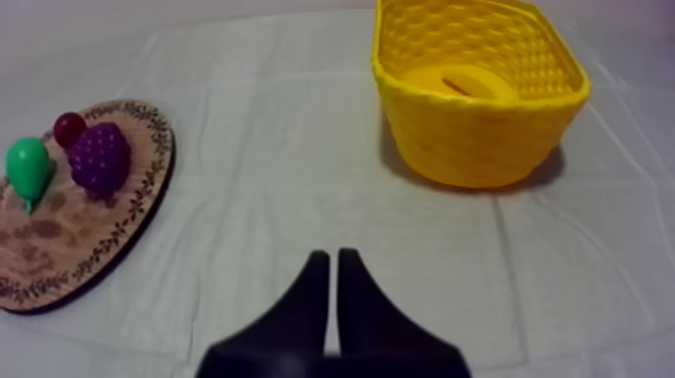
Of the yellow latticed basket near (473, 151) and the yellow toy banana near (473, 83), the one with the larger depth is the yellow toy banana.
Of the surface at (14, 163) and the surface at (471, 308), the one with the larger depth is the surface at (14, 163).
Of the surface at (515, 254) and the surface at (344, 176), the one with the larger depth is the surface at (344, 176).
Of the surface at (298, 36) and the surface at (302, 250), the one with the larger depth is the surface at (298, 36).
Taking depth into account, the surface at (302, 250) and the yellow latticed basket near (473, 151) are 14.9 centimetres apart.
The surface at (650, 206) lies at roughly 29.6 centimetres from the camera.
